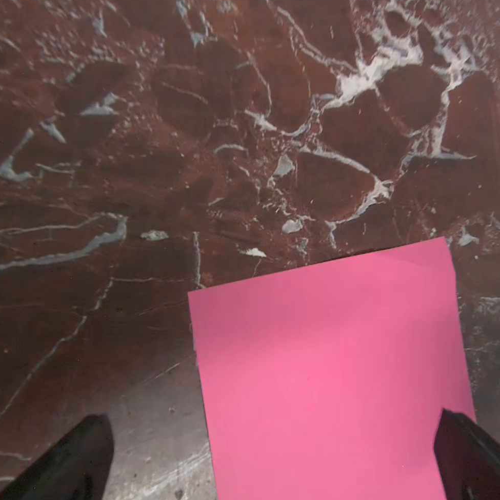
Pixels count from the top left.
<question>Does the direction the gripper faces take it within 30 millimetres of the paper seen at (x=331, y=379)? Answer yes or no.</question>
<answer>no</answer>
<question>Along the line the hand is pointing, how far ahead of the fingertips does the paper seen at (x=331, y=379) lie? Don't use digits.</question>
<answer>seventy-six millimetres</answer>
